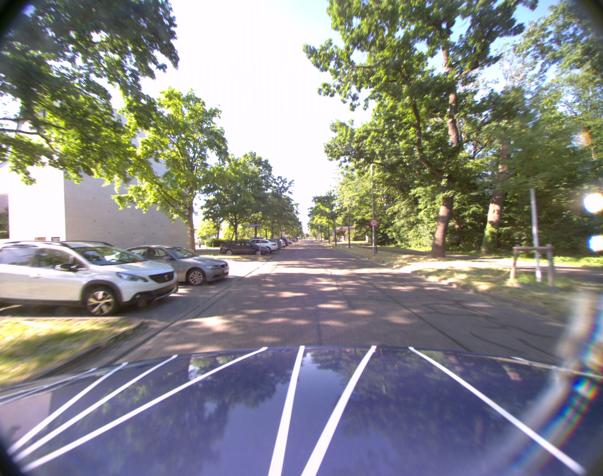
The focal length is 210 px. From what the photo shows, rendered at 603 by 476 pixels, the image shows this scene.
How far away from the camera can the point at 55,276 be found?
4.61m

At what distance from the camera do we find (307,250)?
28157 mm

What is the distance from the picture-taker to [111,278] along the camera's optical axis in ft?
14.4

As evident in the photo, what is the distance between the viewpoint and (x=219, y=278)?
7.58 meters

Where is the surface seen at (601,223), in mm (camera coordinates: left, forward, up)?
(-15145, 10741, 840)

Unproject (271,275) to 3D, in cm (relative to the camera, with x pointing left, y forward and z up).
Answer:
(148, 1000, -166)

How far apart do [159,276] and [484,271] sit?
38.0ft

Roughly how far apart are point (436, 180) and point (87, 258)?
15.3 m

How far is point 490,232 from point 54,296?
20793 millimetres

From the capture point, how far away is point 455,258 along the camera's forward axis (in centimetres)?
1395

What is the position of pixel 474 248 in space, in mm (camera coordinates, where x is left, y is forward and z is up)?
(-13837, 17079, -629)

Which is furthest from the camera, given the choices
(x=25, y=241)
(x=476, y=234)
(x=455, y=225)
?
(x=25, y=241)

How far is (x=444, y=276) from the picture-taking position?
26.9 feet

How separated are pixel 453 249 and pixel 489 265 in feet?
27.2

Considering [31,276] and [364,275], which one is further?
[364,275]

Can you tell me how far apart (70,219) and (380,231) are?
3634 centimetres

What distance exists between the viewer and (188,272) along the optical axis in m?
7.11

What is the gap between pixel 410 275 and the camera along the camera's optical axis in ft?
31.2

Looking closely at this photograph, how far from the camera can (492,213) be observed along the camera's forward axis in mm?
14515

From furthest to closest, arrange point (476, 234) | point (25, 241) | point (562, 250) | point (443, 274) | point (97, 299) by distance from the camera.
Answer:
point (25, 241) > point (476, 234) > point (562, 250) > point (443, 274) > point (97, 299)

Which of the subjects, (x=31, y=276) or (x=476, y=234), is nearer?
(x=31, y=276)

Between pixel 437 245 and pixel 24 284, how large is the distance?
16.0 m

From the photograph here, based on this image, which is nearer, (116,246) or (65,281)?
(65,281)
